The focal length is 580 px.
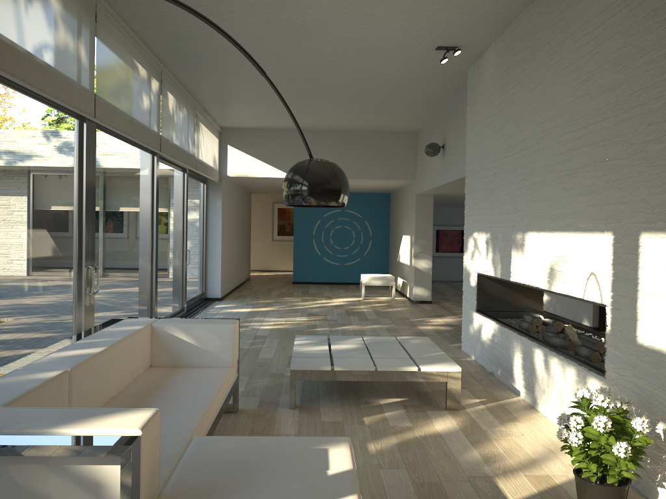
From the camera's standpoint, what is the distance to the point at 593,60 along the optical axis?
3412 millimetres

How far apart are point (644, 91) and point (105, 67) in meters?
3.84

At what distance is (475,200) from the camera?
5885 millimetres

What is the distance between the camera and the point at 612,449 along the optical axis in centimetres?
247

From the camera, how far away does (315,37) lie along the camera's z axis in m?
5.31

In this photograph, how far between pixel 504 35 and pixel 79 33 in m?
3.45

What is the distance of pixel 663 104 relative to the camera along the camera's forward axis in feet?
8.97

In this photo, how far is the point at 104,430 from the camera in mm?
1752

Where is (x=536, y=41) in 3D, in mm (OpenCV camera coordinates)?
(1519, -1503, 4311)

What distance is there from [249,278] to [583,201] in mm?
11768

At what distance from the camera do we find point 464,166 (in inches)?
274

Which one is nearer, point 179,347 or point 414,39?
point 179,347

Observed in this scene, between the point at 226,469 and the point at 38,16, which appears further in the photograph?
the point at 38,16

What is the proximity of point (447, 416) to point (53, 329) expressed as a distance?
109 inches

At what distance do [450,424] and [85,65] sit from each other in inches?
142

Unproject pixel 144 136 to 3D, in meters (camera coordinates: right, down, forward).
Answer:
(-1.86, -1.04, 5.67)

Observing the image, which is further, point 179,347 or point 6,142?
point 179,347

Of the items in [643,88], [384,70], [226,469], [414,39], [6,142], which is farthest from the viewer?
[384,70]

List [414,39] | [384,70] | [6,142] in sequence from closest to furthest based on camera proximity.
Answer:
[6,142]
[414,39]
[384,70]

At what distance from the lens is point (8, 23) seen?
10.3 ft

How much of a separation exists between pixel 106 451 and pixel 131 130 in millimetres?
4145

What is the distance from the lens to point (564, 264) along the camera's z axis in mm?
3779

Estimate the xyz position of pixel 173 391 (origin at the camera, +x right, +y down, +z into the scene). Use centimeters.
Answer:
(-87, 82, 317)
